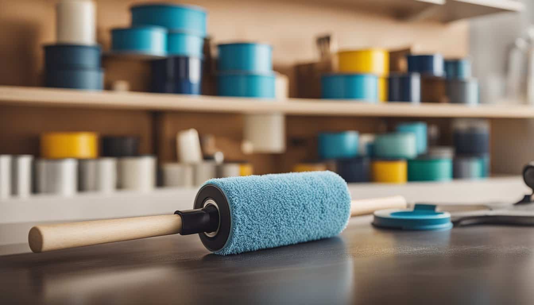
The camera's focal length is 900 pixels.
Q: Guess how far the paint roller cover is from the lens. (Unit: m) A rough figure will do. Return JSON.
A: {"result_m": 0.8}
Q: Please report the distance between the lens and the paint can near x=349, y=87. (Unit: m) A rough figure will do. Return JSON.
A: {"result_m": 1.8}
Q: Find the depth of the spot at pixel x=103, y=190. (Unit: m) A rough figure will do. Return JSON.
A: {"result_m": 1.5}
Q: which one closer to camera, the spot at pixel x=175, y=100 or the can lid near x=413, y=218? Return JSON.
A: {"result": "can lid near x=413, y=218"}
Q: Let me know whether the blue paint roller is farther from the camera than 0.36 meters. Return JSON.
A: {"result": true}
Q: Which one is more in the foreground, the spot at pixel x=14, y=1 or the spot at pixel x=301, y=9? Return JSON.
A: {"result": "spot at pixel x=14, y=1"}
